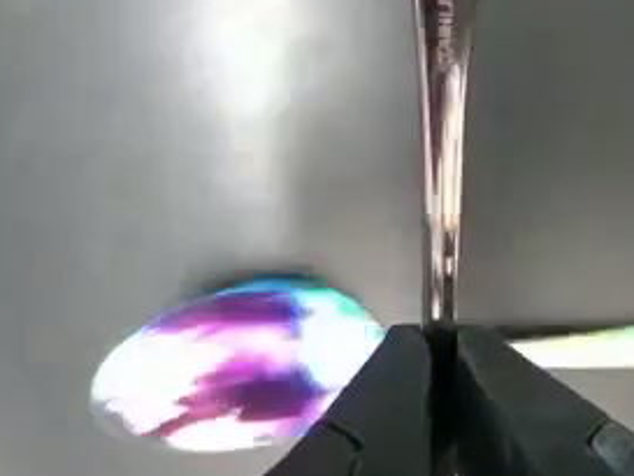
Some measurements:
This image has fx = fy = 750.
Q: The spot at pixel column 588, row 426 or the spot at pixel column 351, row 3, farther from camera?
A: The spot at pixel column 351, row 3
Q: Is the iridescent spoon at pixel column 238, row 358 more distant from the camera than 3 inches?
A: Yes
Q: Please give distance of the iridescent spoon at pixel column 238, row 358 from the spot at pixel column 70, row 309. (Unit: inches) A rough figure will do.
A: 2 inches
